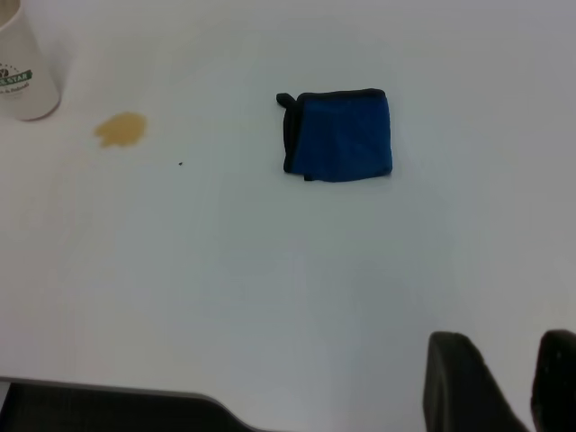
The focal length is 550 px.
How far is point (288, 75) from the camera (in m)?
0.647
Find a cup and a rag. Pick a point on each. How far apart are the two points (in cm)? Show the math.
Cup: at (23, 76), depth ≈ 55.9 cm
Rag: at (342, 136), depth ≈ 58.7 cm
Difference in the image plane ≈ 33.0 cm
Depth difference = 58.7 − 55.9 = 2.8 cm
Distance = √(difference in the image plane² + depth difference²) = √(33.0² + 2.8²) = 33.1 cm
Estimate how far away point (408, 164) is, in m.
0.579
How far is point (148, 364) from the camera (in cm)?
48.7
